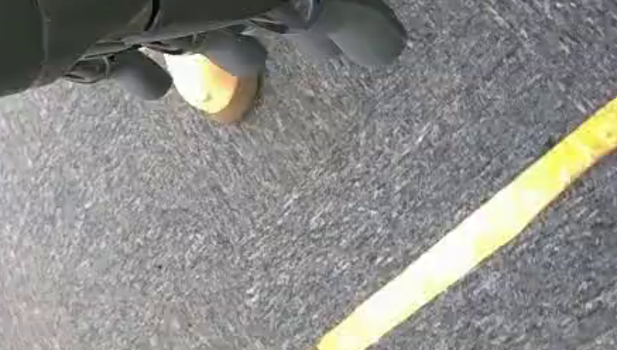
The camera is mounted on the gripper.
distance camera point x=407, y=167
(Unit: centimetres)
66.5
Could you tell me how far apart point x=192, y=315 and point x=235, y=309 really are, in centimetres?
8.6
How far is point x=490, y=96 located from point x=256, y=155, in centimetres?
30.3
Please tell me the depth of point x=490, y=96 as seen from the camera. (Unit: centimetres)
61.3
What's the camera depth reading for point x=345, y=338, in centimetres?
71.7
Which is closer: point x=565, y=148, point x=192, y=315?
point x=565, y=148
